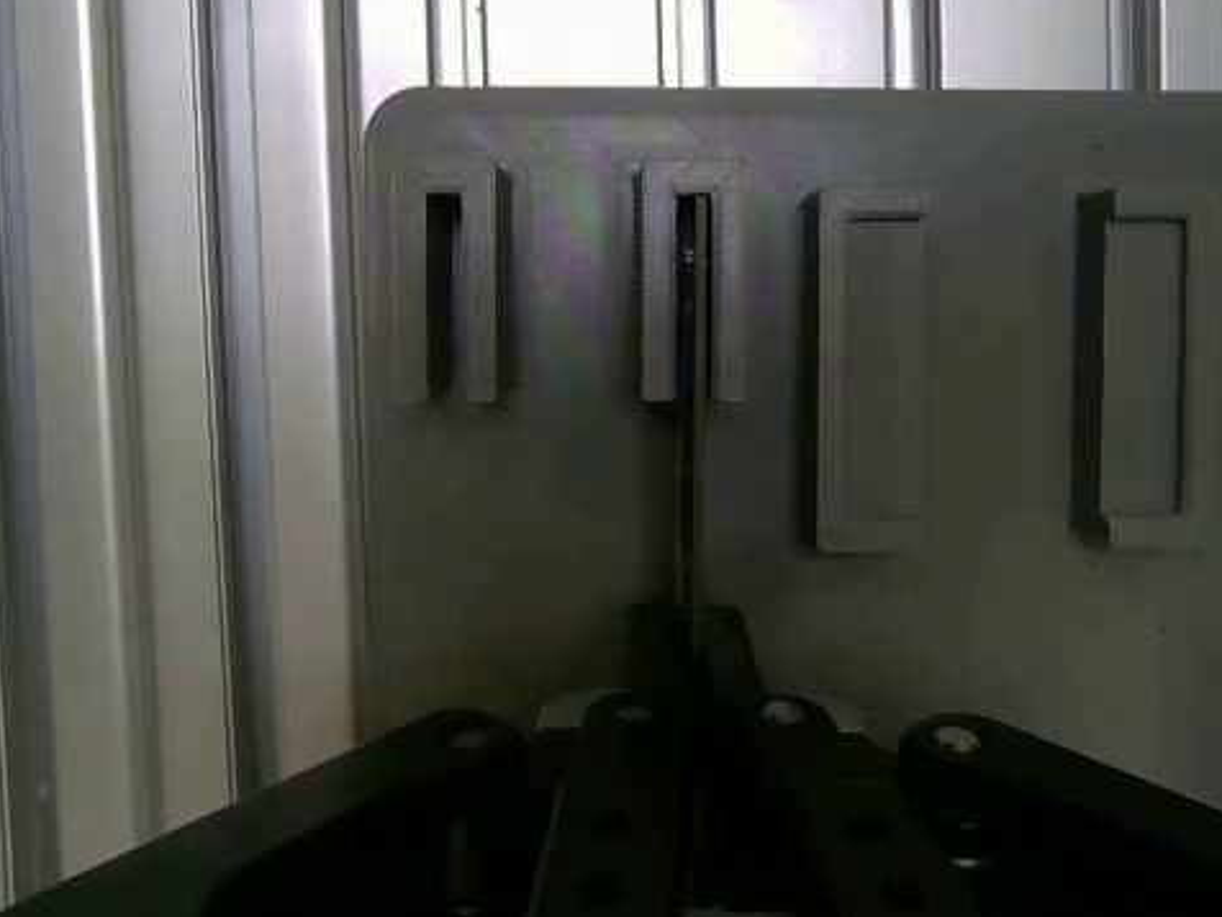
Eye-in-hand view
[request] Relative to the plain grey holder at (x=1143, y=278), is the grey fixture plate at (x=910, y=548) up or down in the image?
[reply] down
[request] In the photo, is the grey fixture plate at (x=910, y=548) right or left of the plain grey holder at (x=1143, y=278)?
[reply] left
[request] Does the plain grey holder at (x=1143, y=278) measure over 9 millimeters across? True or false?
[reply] true
